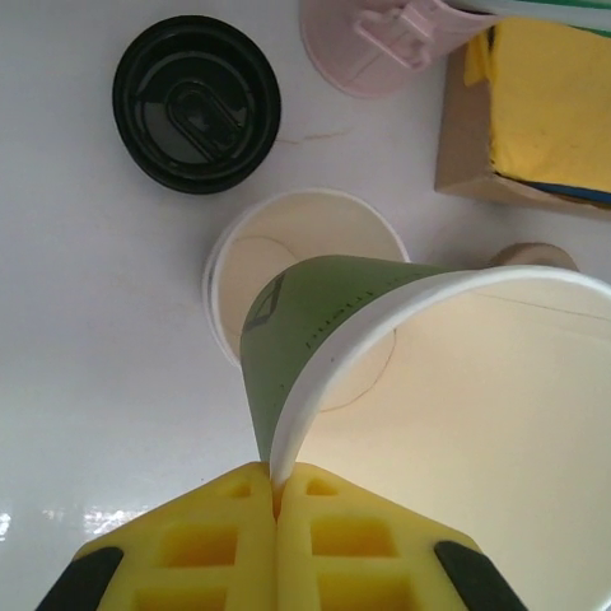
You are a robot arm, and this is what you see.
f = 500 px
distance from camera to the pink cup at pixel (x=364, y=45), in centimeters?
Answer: 27.5cm
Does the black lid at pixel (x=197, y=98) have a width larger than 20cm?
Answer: No
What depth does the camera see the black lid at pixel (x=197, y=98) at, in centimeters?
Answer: 28.7cm
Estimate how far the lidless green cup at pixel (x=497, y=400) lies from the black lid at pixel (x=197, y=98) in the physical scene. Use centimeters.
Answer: 23.2cm
